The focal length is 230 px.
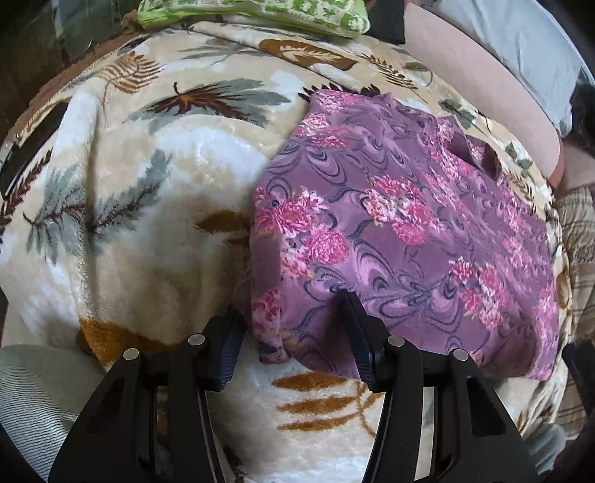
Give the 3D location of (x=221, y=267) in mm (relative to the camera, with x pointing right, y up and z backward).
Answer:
(-43, -15, -128)

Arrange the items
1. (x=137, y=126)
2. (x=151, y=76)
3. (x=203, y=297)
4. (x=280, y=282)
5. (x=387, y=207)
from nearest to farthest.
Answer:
(x=280, y=282) < (x=203, y=297) < (x=387, y=207) < (x=137, y=126) < (x=151, y=76)

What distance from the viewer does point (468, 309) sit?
0.363 ft

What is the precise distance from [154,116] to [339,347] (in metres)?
0.25

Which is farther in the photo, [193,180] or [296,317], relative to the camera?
[193,180]

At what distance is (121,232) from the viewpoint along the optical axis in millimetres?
123

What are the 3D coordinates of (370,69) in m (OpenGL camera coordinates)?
(0.139, 0.316, -0.310)

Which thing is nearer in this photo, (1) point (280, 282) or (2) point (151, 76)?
(1) point (280, 282)

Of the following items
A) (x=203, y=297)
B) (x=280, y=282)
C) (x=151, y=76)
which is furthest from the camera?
(x=151, y=76)

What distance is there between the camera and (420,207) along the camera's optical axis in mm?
149

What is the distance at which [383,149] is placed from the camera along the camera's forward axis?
0.558 feet

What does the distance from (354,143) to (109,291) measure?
0.20 metres

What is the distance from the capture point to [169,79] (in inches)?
8.24

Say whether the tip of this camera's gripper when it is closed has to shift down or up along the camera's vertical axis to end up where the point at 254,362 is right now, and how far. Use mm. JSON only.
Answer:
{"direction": "down", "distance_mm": 33}

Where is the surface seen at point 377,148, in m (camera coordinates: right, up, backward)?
(0.068, 0.077, -0.167)

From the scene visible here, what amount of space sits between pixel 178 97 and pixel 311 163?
0.18 metres

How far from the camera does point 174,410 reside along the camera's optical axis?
0.04 meters

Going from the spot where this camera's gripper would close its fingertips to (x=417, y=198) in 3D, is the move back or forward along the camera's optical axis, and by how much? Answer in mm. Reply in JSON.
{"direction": "forward", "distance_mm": 23}

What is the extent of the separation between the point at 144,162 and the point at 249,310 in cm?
14.7

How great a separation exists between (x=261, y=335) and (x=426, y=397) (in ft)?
0.46

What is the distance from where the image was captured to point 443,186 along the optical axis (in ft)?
0.62

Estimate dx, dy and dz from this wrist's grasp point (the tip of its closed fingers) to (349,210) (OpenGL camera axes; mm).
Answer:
(33, 54, -3)

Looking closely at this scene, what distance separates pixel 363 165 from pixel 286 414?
0.563ft

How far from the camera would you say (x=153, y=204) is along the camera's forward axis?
0.441ft

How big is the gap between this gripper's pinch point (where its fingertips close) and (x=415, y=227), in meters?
0.09

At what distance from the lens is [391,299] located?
4.52 inches

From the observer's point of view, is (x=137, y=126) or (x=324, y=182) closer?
(x=324, y=182)
